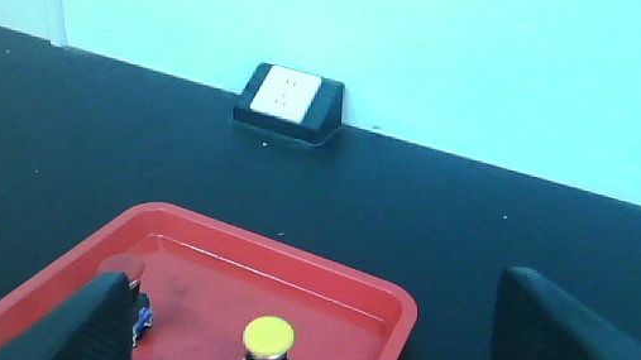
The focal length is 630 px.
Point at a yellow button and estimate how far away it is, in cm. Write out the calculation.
Position in the image: (268, 336)
Edge pixels: (243, 336), (293, 336)
Apparent span = 293 - 243 = 50 px
Real span ≈ 3.8 cm
Depth = focal length · real span / apparent span = 630 · 3.8 / 50 = 47.9 cm
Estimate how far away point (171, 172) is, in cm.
82.0
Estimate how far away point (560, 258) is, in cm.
72.3
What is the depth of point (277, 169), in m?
0.843
